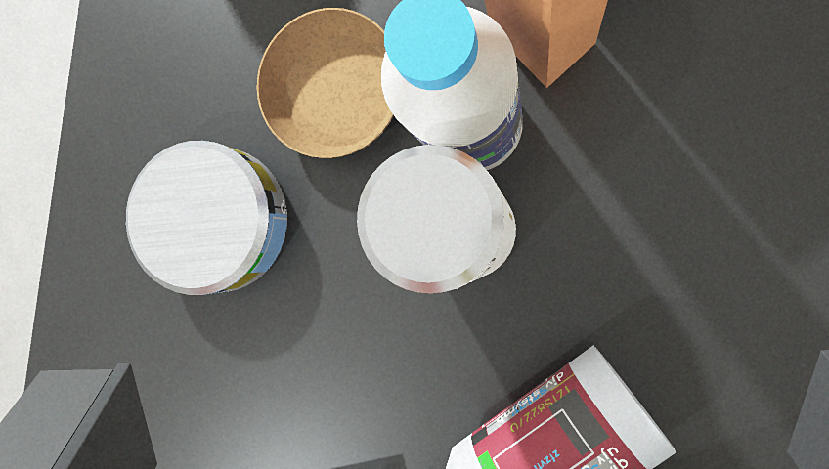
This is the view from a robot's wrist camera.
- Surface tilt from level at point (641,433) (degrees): 13°
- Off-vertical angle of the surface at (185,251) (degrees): 90°
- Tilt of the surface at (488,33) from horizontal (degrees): 65°
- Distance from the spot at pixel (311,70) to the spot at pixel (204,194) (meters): 0.093 m
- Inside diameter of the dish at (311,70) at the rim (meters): 0.079 m
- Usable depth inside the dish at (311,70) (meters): 0.019 m
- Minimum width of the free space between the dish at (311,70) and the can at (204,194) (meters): 0.020 m
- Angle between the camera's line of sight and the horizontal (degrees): 79°
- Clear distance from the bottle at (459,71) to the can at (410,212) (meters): 0.005 m
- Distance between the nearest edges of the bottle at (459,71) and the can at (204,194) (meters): 0.089 m
